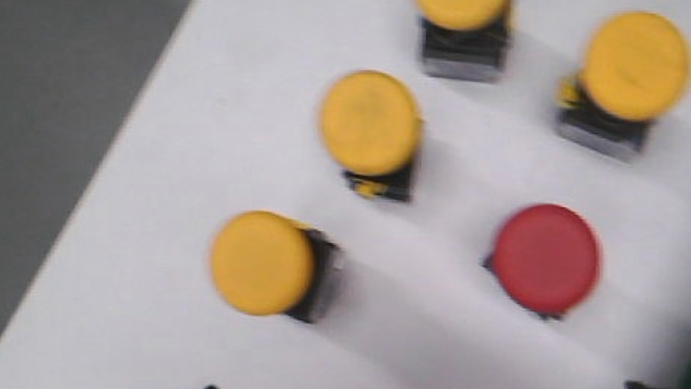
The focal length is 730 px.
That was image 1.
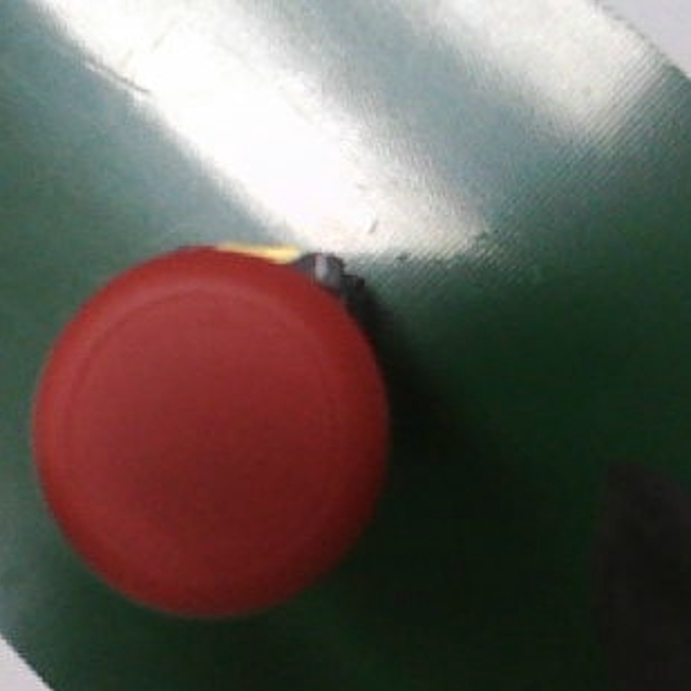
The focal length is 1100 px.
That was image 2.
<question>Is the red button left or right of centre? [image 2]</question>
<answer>left</answer>
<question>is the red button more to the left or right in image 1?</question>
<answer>right</answer>
